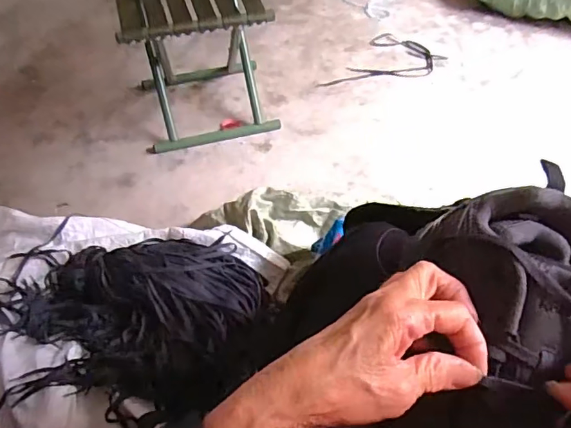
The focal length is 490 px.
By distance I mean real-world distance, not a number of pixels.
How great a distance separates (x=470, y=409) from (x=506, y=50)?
4.475 ft

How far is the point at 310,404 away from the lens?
0.242 meters

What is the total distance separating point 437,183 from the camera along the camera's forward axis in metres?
1.109

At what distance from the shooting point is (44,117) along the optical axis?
132.9 centimetres

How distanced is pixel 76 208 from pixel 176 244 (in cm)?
30.9

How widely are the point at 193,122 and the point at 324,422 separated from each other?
42.34 inches

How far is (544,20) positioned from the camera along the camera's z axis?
1.466 meters

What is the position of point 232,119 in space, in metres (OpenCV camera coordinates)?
(-0.130, -0.234, 1.263)

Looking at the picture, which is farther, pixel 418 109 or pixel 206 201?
pixel 418 109

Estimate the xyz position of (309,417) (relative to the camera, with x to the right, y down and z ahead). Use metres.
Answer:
(0.013, 0.103, 0.243)

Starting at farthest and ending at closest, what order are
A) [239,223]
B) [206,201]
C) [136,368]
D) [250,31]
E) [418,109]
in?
[250,31] → [418,109] → [206,201] → [239,223] → [136,368]

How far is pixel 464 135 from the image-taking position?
1.197 m

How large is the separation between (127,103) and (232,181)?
15.61 inches

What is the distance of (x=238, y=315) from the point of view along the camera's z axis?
806 mm

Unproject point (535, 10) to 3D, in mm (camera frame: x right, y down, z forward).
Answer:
(737, -593, 1451)

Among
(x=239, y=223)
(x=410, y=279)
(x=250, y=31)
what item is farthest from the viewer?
(x=250, y=31)

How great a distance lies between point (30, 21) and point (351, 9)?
100.0cm

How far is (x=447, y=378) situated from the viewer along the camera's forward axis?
0.273m

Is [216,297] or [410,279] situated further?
[216,297]

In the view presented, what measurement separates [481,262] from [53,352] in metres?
0.758

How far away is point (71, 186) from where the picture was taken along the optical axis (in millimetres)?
1151

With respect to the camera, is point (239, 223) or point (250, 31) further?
point (250, 31)

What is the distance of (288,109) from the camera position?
1294mm
